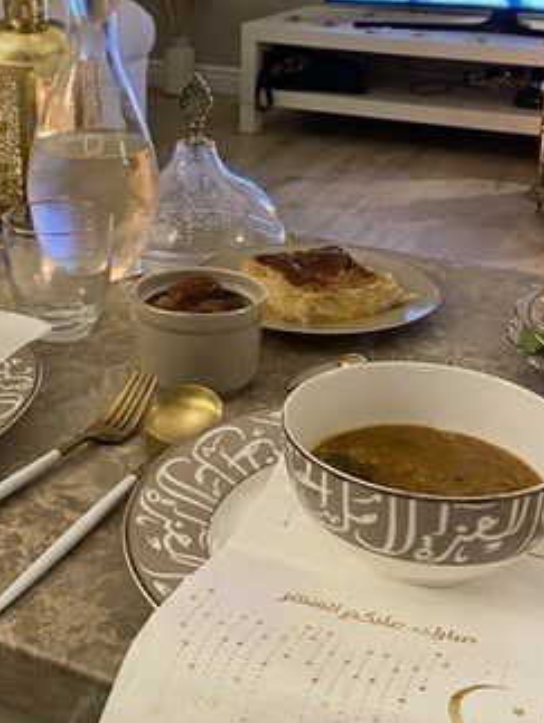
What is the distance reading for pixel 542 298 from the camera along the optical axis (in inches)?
34.3

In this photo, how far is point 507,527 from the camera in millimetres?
504

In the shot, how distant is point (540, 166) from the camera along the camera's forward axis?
283cm

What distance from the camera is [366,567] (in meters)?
0.55

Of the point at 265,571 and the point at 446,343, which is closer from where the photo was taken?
the point at 265,571

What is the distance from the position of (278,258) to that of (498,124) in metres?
2.51

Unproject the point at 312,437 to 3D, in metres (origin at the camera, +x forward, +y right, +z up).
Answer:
(0.58, 0.02, -0.04)

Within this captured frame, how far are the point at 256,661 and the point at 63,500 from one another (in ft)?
0.62

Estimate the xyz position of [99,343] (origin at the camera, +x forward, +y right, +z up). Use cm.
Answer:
(86, -13, 1)

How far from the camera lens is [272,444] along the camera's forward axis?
659mm

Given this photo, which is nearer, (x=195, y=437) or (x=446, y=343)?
(x=195, y=437)

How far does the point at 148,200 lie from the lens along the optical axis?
99cm

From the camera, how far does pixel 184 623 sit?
20.3 inches

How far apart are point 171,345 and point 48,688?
28 centimetres

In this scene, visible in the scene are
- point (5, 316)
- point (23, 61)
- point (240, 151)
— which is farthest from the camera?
point (240, 151)

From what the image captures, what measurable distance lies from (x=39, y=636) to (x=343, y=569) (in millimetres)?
140

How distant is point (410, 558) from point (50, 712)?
173 millimetres

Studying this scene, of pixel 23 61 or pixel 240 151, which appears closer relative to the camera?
pixel 23 61

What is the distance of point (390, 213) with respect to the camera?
2.88 metres

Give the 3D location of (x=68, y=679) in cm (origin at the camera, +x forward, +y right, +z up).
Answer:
(53, -9, -14)

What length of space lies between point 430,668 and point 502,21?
315cm

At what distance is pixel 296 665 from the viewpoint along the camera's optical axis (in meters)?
0.50

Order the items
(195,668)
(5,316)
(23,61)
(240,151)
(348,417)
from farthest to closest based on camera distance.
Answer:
(240,151) → (23,61) → (5,316) → (348,417) → (195,668)
